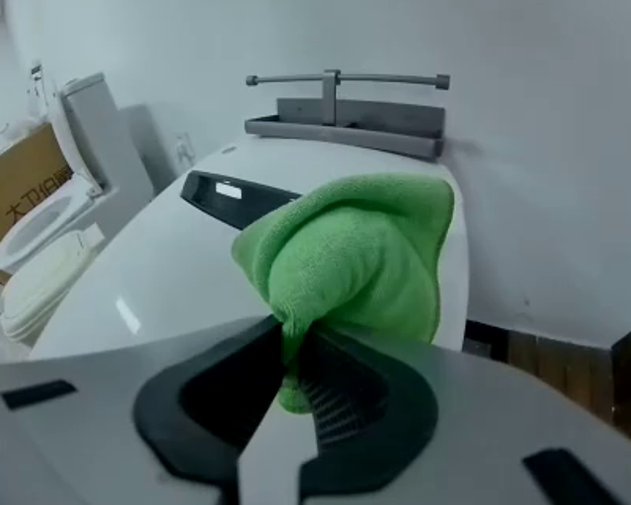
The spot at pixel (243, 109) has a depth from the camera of 0.415 meters.
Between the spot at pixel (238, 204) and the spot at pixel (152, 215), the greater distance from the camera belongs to the spot at pixel (152, 215).
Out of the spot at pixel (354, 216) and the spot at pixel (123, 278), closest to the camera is the spot at pixel (354, 216).
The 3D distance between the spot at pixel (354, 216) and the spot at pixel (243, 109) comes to 0.441 meters.
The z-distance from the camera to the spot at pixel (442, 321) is 0.161 meters.
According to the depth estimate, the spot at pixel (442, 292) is 0.172 meters from the camera.
